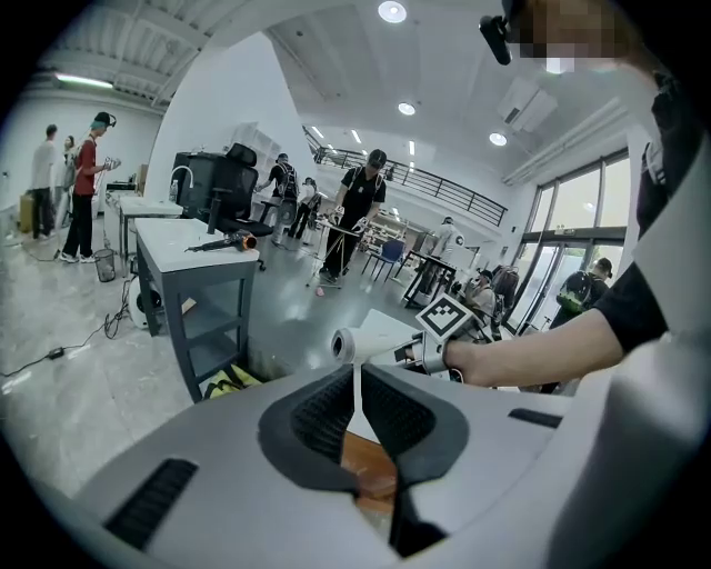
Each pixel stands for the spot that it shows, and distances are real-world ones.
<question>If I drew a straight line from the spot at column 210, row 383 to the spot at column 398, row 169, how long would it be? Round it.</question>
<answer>669 centimeters</answer>
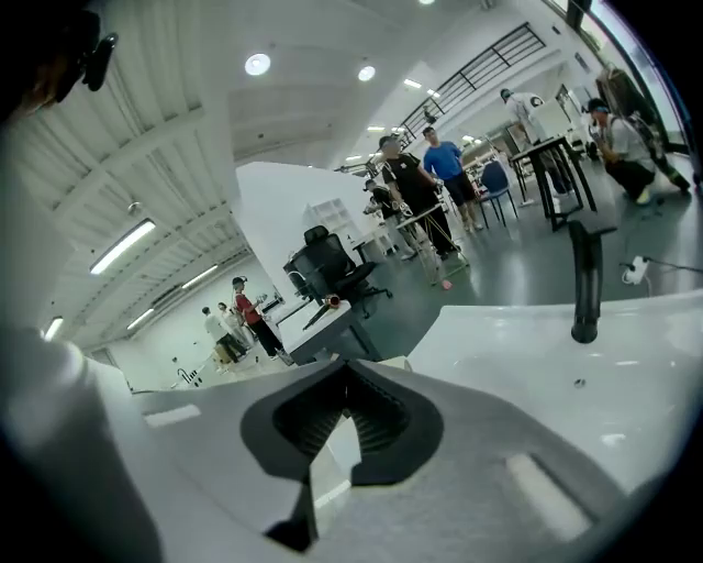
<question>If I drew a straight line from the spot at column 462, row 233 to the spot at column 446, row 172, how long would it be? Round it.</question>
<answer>99 centimeters</answer>
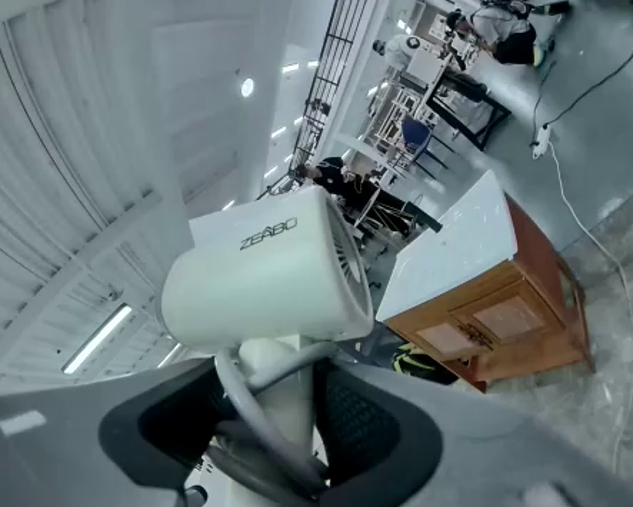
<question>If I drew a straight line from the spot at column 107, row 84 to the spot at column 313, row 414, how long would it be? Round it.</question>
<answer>190 centimeters</answer>
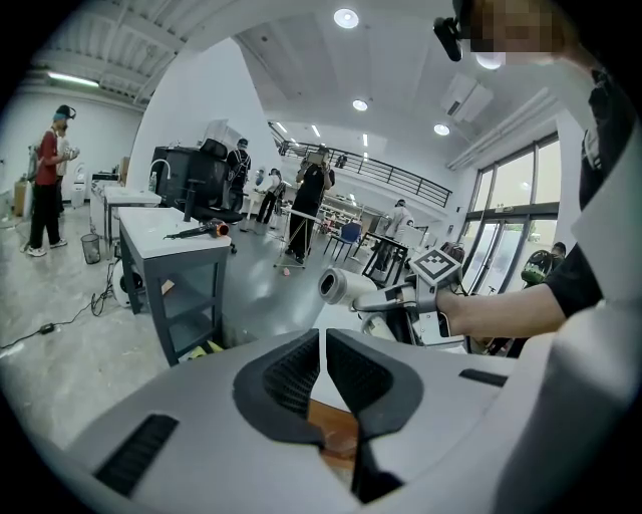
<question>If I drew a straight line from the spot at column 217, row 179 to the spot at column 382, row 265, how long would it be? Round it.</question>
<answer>308 centimeters</answer>
